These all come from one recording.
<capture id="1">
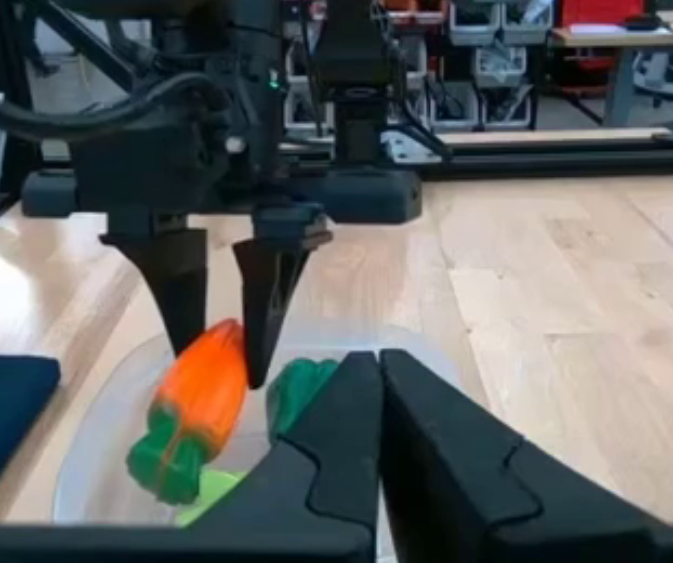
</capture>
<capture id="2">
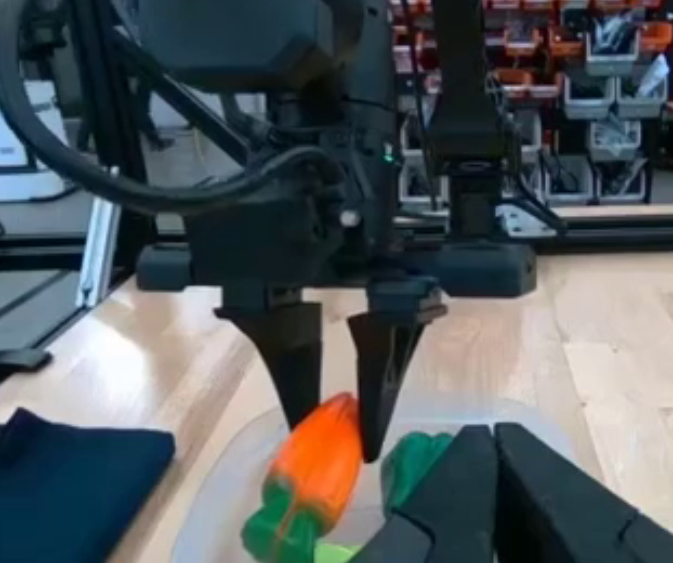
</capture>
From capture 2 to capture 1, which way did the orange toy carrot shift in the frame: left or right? left
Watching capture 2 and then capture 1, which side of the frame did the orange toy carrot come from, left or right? right
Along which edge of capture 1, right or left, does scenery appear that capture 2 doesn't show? right
